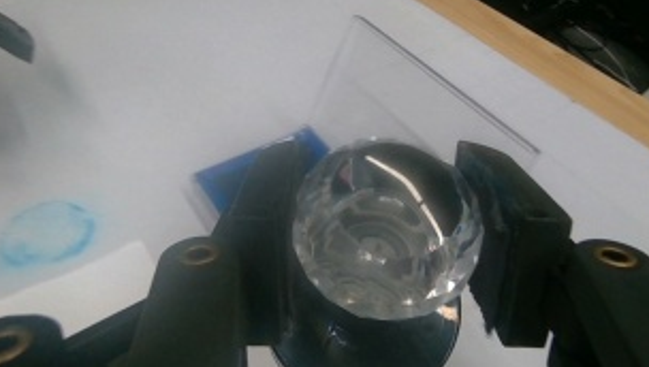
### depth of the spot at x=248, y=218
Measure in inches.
3.1 inches.

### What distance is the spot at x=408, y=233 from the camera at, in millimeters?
89 millimeters.

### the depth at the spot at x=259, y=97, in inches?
14.2 inches.

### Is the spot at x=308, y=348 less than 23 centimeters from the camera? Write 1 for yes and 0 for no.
1

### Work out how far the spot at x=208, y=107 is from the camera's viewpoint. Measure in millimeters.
349 millimeters.

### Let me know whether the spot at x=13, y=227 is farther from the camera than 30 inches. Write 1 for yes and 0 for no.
0

